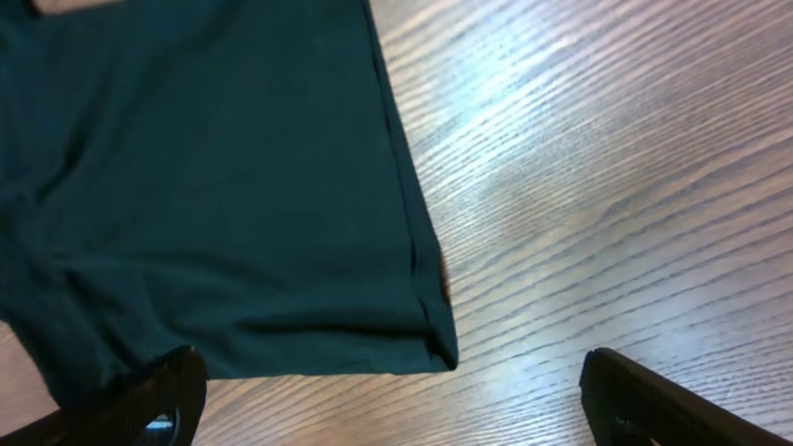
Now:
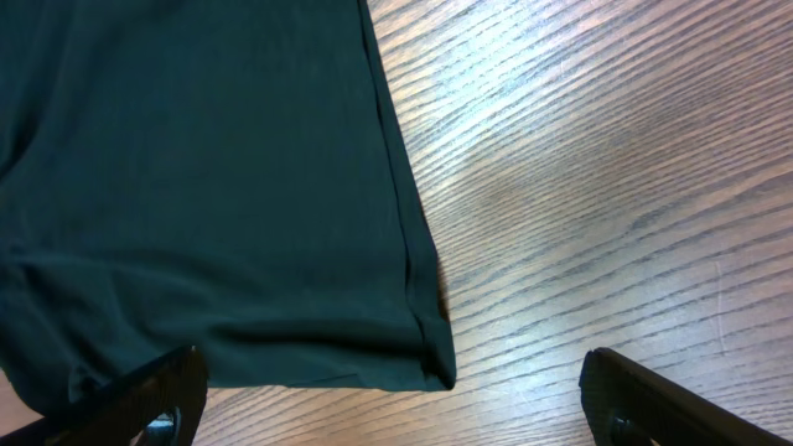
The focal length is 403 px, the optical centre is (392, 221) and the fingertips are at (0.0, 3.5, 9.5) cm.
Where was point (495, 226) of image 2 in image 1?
[488, 217]
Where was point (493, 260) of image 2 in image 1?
[488, 249]
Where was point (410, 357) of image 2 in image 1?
[416, 339]
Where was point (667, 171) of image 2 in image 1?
[632, 165]
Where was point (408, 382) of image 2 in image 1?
[414, 362]
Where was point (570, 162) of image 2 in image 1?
[551, 160]
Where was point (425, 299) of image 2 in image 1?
[429, 284]
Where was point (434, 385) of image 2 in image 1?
[438, 365]
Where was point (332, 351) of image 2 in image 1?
[345, 337]
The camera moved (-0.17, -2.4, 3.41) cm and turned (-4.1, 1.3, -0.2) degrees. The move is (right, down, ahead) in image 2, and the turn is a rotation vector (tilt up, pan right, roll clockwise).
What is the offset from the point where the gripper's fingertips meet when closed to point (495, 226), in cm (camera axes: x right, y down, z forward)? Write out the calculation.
Same point in image 1: (488, 217)
Lens distortion: small
With the camera's turn undone = (488, 217) rotated by (4.1, -1.3, 0.2) degrees = (479, 189)
Disparity in y = 189 - 226 = -37 px
Pixels from centre = 189 - 221 = -32 px
Depth = (focal length * move down - pixels from centre * move ahead) / disparity = (403 * (-2.4) - (-32) * 3.41) / (-37) = (-967.2 - (-109.12)) / (-37) = -858.08 / (-37) = 23.2 cm
Right of the camera = (x - centre x) * depth / focal length = (495 - 392) * 23.2 / 403 = 5.9 cm
Down from the camera = (y - centre y) * depth / focal length = (226 - 221) * 23.2 / 403 = 0.3 cm
Offset = (right, down, depth) - fingertips = (5.9, 0.3, 23.2) - (0.0, 3.5, 9.5) = (5.9, -3.2, 13.7) cm
Would the fingertips close on that exact spot? no
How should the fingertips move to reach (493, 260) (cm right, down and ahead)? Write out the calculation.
Same point in image 1: (488, 249)
Lens distortion: small
With the camera's turn undone = (488, 249) rotated by (4.1, -1.3, 0.2) degrees = (478, 220)
Disparity in y = 220 - 260 = -40 px
Pixels from centre = 220 - 221 = -1 px
Depth = (focal length * move down - pixels from centre * move ahead) / disparity = (403 * (-2.4) - (-1) * 3.41) / (-40) = (-967.2 - (-3.41)) / (-40) = -963.79 / (-40) = 24.1 cm
Right of the camera = (x - centre x) * depth / focal length = (493 - 392) * 24.1 / 403 = 6.0 cm
Down from the camera = (y - centre y) * depth / focal length = (260 - 221) * 24.1 / 403 = 2.3 cm
Offset = (right, down, depth) - fingertips = (6.0, 2.3, 24.1) - (0.0, 3.5, 9.5) = (6.0, -1.2, 14.6) cm
Would the fingertips close on that exact spot? no
